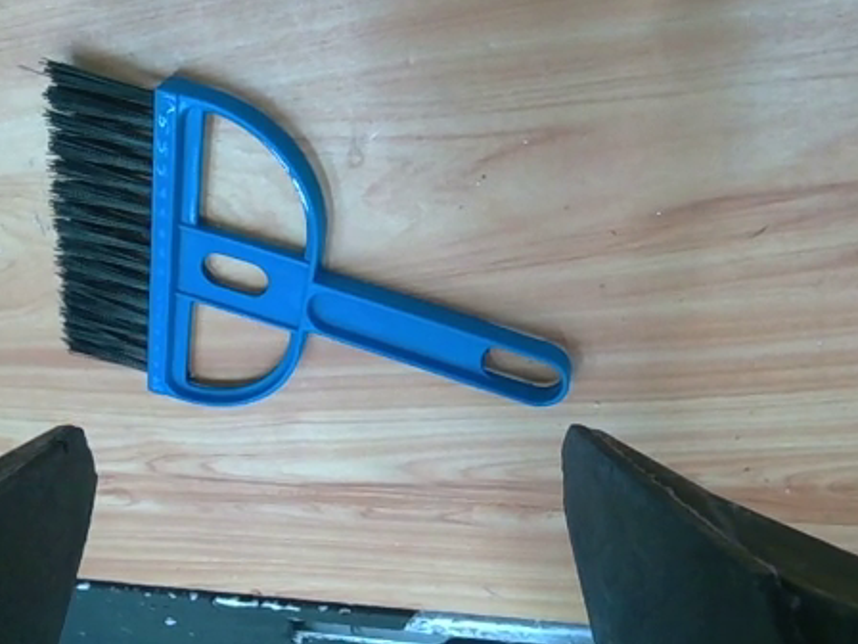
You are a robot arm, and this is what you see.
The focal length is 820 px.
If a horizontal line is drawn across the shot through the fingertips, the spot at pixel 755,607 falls below it.
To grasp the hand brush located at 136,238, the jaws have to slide left.
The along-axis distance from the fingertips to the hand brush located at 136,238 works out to 9.6 cm.
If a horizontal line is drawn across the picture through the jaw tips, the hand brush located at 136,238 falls above it.
